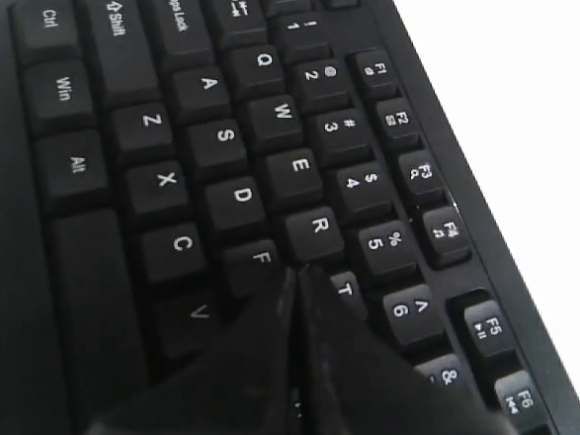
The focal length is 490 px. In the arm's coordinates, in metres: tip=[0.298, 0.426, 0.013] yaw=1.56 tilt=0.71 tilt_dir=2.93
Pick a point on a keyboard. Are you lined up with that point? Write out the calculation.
Keyboard: pixel (173, 122)
Where the gripper would land if lowered vertically: (291, 328)
Offset right in the picture ≈ -0.035 m
Offset up in the picture ≈ 0.059 m
Picture right, in the arm's axes = (cos(yaw), sin(yaw)) = (cos(1.56), sin(1.56)) = (0.011, 1.000)
Picture up, in the arm's axes = (-sin(yaw), cos(yaw)) = (-1.000, 0.011)
Move = offset right × picture right + offset up × picture up = -0.035 × (0.011, 1.000) + 0.059 × (-1.000, 0.011) = (-0.059, -0.034) m
New position = tip + move = (0.298, 0.426) + (-0.059, -0.034) = (0.239, 0.392) m
Length of the move = √((-0.059)² + (-0.034)²) = 0.068 m
Lined up (within 0.02 m)? 0.068 ≥ 0.02, so no
